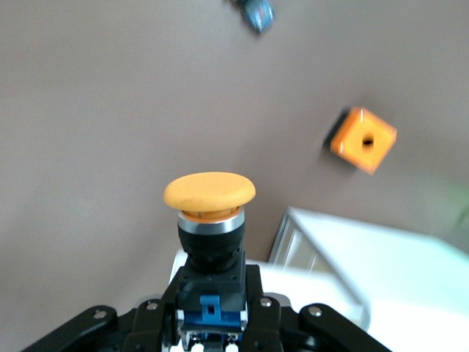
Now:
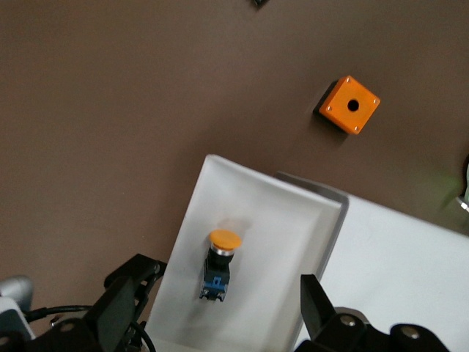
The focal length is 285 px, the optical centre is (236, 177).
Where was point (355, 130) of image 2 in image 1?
[370, 168]
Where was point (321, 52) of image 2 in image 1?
[330, 80]
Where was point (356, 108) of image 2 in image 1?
[371, 144]
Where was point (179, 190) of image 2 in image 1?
hidden
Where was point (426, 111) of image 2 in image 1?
[443, 130]
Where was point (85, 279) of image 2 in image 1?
hidden
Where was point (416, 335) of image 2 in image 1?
on the gripper
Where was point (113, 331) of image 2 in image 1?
on the gripper
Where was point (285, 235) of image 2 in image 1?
hidden
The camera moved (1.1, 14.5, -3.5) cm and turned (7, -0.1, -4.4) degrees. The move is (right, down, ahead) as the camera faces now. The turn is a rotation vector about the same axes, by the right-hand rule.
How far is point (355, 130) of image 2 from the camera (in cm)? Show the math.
Same point in image 1: (370, 168)
Lens distortion: small
Corrected for the turn = (370, 168) rotated by (-7, 0.1, 4.4) degrees = (370, 213)
Shift in y = 213 − 130 = 83 px
Pixels from centre = 213 − 177 = 36 px
Depth = (focal length × move down − pixels from centre × move ahead) ÷ shift = (285 × 14.5 − 36 × (-3.5)) ÷ 83 = (4132.5 − (-126)) ÷ 83 = 4258.5 ÷ 83 = 51.3 cm
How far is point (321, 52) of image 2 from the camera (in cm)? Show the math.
Same point in image 1: (330, 80)
Lens distortion: small
Corrected for the turn = (330, 80) rotated by (-7, 0.1, 4.4) degrees = (333, 125)
Shift in y = 125 − 52 = 73 px
Pixels from centre = 125 − 177 = -52 px
Depth = (focal length × move down − pixels from centre × move ahead) ÷ shift = (285 × 14.5 − (-52) × (-3.5)) ÷ 73 = (4132.5 − 182) ÷ 73 = 3950.5 ÷ 73 = 54.1 cm
